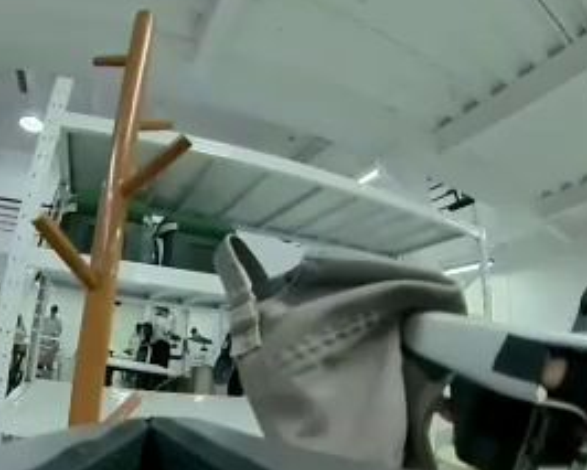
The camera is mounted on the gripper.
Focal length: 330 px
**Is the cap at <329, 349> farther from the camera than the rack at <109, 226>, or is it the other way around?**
the rack

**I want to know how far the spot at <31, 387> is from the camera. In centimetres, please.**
83.2 centimetres

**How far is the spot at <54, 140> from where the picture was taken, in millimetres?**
714 millimetres

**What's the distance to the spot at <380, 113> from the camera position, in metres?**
2.461 metres

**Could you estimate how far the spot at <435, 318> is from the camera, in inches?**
7.0 inches

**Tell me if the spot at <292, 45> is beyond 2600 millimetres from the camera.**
no

